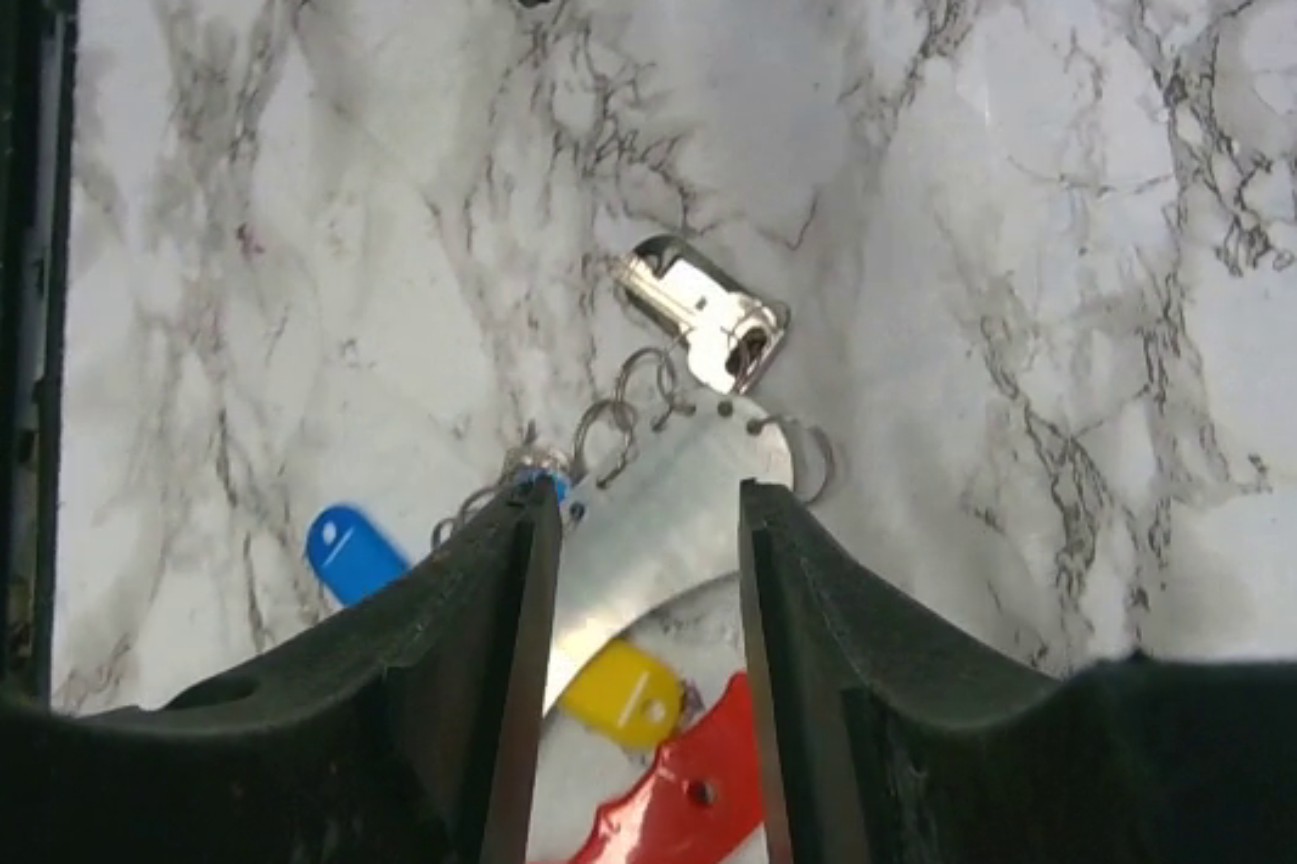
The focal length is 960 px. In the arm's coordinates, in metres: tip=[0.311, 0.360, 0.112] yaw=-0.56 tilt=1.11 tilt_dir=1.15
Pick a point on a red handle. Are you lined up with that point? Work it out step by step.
Red handle: pixel (692, 811)
Spot straight below the gripper: (764, 540)
Gap right in the picture: about -0.019 m
Gap up in the picture: about -0.064 m
Picture right, in the arm's axes = (cos(yaw), sin(yaw)) = (cos(-0.56), sin(-0.56)) = (0.847, -0.531)
Picture up, in the arm's axes = (-sin(yaw), cos(yaw)) = (0.531, 0.847)
Move = gap right * picture right + gap up * picture up = -0.019 * (0.847, -0.531) + (-0.064) * (0.531, 0.847) = (-0.050, -0.044) m
Target = tip + move = (0.311, 0.360) + (-0.050, -0.044) = (0.261, 0.316) m
Length of the move = sqrt((-0.050)^2 + (-0.044)^2) = 0.067 m
Lined up (within 0.02 m)? 0.067 >= 0.02, so no
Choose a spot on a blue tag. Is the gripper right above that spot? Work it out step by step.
Blue tag: pixel (351, 558)
Spot straight below the gripper: (764, 540)
Gap right in the picture: about -0.118 m
Gap up in the picture: about -0.002 m
Picture right, in the arm's axes = (cos(yaw), sin(yaw)) = (cos(-0.56), sin(-0.56)) = (0.847, -0.531)
Picture up, in the arm's axes = (-sin(yaw), cos(yaw)) = (0.531, 0.847)
Move = gap right * picture right + gap up * picture up = -0.118 * (0.847, -0.531) + (-0.002) * (0.531, 0.847) = (-0.101, 0.061) m
Target = tip + move = (0.311, 0.360) + (-0.101, 0.061) = (0.210, 0.421) m
Length of the move = sqrt((-0.101)^2 + 0.061^2) = 0.118 m
Lined up (within 0.02 m)? 0.118 >= 0.02, so no
